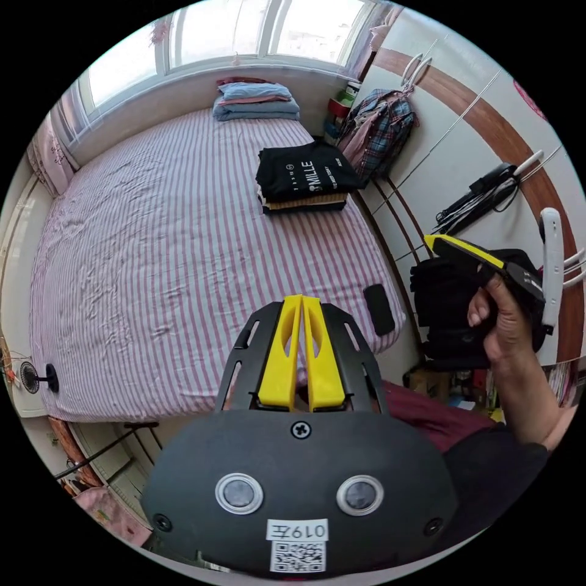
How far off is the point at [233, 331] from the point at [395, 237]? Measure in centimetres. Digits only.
145.8
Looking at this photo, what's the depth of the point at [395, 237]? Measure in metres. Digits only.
1.298
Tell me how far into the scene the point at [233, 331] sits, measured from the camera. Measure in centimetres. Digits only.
56.5
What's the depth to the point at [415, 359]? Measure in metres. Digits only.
1.353
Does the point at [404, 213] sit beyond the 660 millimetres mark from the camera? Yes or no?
Yes.
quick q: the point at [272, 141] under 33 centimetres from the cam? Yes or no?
No.
